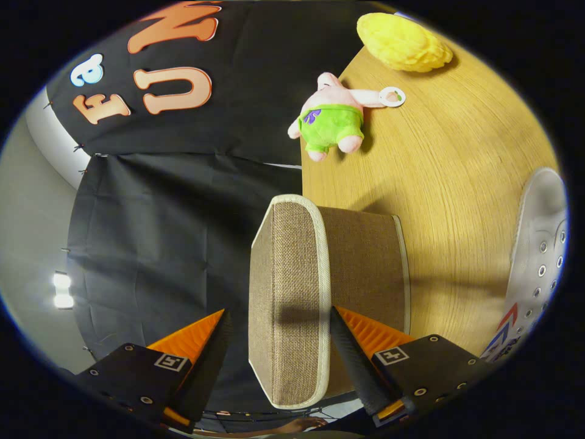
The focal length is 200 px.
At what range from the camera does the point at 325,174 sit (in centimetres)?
50.6

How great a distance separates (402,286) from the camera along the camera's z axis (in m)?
0.234

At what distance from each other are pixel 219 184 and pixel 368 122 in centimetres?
79.7

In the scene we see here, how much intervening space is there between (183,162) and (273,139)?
1.610 feet

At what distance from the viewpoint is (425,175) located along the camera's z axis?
230 mm

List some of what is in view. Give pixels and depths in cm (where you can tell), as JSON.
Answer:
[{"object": "wooden table", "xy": [449, 171]}, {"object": "pink plush toy", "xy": [333, 119], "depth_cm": 28.7}, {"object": "storage box", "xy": [364, 268]}, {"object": "white lace-up shoe", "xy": [540, 256]}]

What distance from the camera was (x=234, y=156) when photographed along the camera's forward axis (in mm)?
1011

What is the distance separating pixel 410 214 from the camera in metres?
0.264

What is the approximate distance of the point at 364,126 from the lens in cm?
33.4

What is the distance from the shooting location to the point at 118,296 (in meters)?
0.650

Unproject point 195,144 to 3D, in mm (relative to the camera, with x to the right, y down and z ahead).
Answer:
(-501, -463, 896)

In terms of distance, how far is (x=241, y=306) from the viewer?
0.813 meters

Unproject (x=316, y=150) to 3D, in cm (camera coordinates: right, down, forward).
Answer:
(4.9, -15.6, 37.1)

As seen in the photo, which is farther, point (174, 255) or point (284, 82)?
point (174, 255)

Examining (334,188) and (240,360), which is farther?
(240,360)

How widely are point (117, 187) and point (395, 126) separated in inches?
48.25

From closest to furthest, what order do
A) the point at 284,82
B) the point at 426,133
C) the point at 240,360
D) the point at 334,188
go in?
the point at 426,133 < the point at 334,188 < the point at 284,82 < the point at 240,360

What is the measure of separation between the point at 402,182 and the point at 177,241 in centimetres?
89.9
